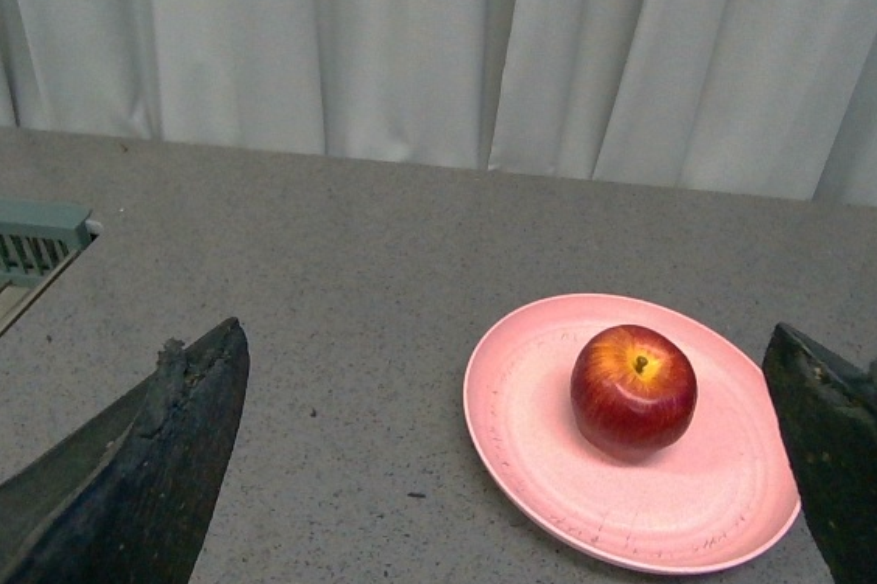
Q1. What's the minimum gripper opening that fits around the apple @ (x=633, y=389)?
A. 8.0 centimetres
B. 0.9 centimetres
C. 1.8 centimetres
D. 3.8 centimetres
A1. A. 8.0 centimetres

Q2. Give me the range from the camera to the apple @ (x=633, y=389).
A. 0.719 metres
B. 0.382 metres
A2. B. 0.382 metres

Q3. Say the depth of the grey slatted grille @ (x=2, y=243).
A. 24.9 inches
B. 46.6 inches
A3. A. 24.9 inches

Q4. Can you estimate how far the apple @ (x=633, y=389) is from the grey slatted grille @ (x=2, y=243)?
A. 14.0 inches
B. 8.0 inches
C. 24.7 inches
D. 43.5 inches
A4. C. 24.7 inches

